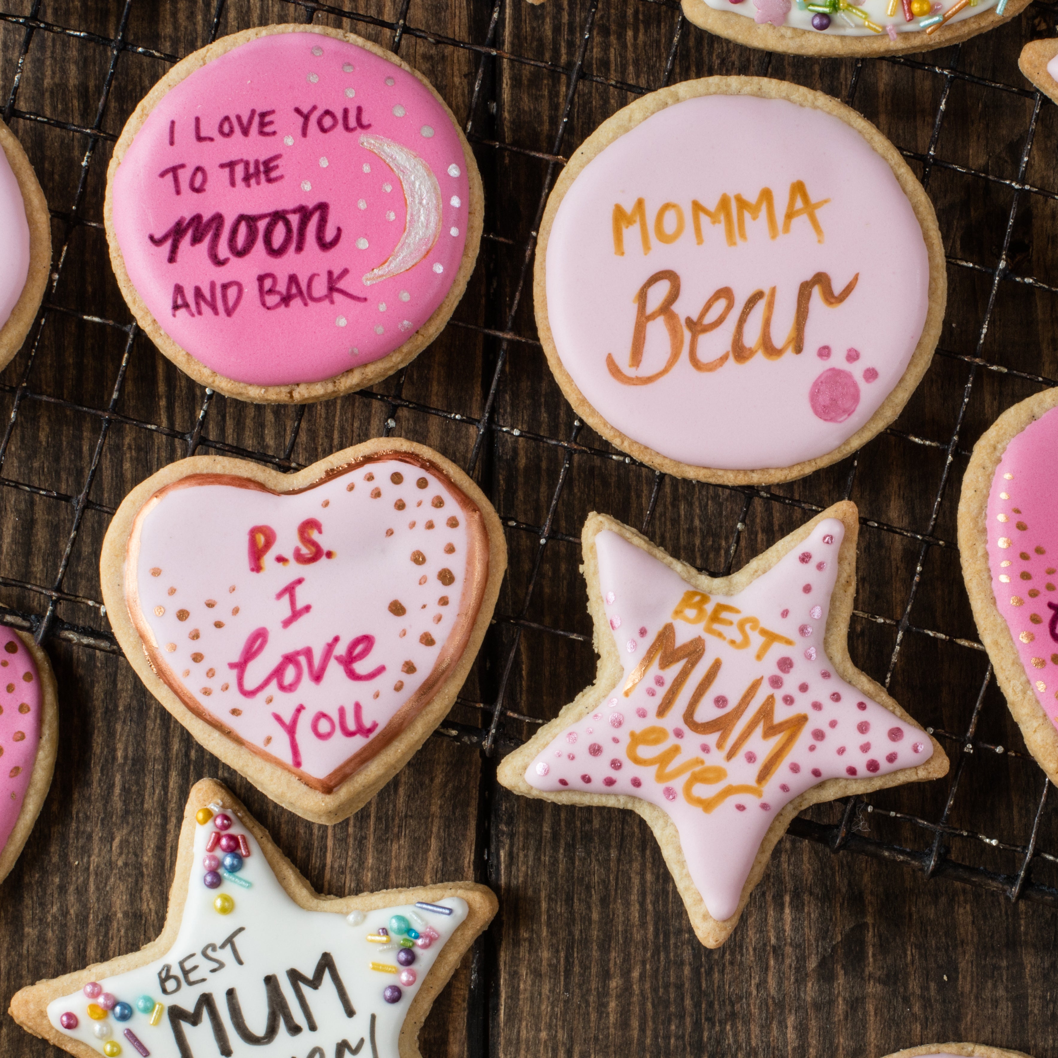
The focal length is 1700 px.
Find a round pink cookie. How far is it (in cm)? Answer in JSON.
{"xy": [739, 281], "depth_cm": 32.1}
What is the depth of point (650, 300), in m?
0.321
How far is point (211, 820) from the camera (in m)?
0.330
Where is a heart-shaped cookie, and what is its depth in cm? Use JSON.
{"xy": [308, 610], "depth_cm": 31.7}
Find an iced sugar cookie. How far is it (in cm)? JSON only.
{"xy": [724, 706], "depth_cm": 31.9}
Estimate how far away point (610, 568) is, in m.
0.319
